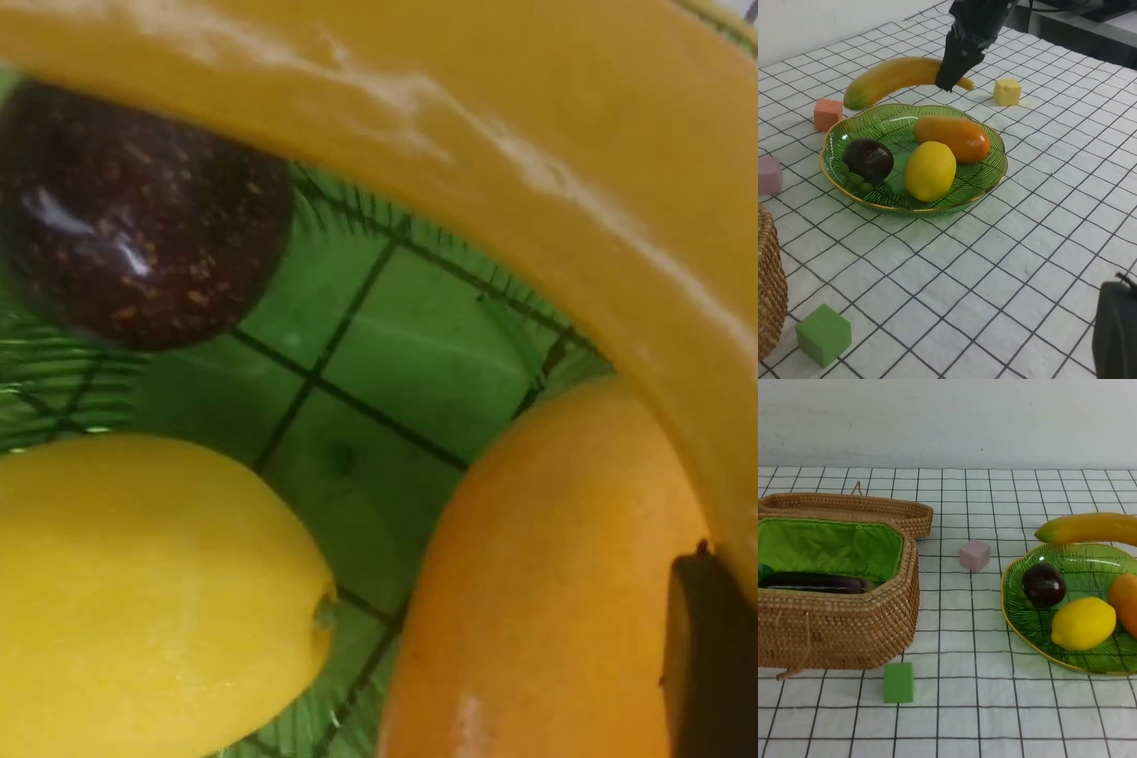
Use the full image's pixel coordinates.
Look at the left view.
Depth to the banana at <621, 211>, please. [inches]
Maybe 3.0 inches.
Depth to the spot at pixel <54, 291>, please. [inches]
Maybe 7.4 inches.
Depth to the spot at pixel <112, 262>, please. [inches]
Maybe 7.1 inches.
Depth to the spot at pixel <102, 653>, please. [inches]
Maybe 6.7 inches.
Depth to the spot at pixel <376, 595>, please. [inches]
Maybe 9.0 inches.
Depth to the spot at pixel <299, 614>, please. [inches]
Maybe 7.1 inches.
